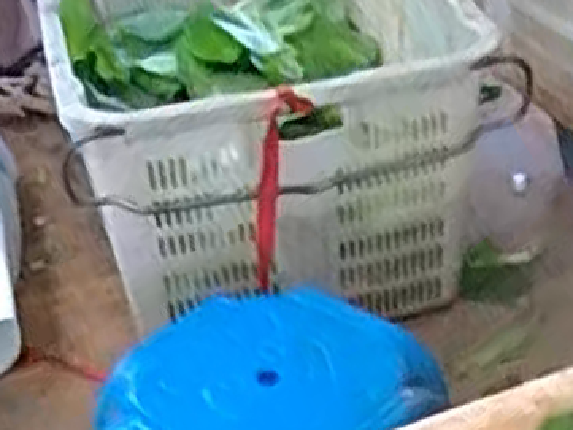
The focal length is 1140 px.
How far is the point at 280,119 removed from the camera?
1136mm

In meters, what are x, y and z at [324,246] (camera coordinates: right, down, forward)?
(0.042, 0.035, 1.250)

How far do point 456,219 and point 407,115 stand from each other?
175mm

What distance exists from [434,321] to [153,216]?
37.8cm

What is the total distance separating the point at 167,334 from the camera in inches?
38.60

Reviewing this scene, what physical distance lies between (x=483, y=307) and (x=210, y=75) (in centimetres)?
43.1

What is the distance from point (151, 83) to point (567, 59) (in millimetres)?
505

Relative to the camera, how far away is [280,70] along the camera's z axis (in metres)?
1.398

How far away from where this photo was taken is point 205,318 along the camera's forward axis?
1.003 metres

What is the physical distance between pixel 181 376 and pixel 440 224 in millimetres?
446

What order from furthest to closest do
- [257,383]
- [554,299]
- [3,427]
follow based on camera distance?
[554,299], [3,427], [257,383]

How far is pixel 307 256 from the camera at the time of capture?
1254 millimetres

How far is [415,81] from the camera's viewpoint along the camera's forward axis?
3.742ft

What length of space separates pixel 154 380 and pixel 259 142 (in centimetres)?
31.4

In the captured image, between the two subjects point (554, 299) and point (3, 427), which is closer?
point (3, 427)

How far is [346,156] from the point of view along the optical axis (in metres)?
1.189

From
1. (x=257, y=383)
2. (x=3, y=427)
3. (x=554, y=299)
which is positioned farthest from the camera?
(x=554, y=299)

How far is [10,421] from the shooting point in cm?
128.7

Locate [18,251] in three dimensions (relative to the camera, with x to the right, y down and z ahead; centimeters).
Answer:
(-35.4, 4.8, 150.8)

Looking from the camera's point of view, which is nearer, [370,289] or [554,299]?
[370,289]

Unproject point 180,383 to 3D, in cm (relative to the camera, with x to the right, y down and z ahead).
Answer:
(-8.8, 14.0, 94.1)

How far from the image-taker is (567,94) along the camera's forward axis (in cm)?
138.3
